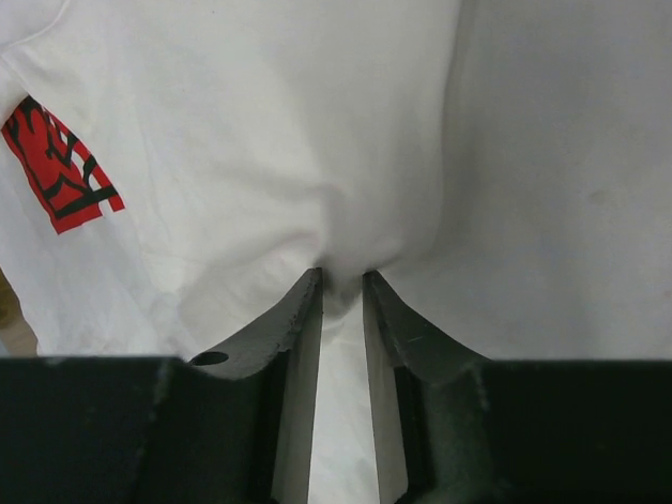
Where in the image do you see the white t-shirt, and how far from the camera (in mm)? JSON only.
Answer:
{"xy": [342, 288], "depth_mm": 173}

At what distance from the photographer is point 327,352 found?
0.191m

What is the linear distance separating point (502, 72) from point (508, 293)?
6.6 centimetres

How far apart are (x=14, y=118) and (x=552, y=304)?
1.200ft

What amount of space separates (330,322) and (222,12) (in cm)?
13.1

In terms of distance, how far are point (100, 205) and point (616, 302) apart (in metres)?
0.282

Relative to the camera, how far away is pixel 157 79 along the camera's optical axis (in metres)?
0.193

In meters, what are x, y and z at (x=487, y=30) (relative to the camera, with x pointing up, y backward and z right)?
(0.059, -0.110, 0.040)

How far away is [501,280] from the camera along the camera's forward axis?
0.435 feet

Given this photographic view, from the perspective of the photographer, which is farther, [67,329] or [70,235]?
[67,329]

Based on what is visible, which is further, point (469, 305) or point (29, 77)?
point (29, 77)

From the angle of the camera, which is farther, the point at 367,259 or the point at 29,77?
the point at 29,77

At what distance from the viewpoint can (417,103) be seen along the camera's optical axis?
0.127 meters

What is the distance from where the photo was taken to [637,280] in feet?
0.365

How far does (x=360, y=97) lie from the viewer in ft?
0.451

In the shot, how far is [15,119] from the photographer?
30.2 centimetres

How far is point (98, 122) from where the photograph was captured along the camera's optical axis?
233 mm

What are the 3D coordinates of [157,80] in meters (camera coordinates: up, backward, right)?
(0.080, -0.193, -0.083)
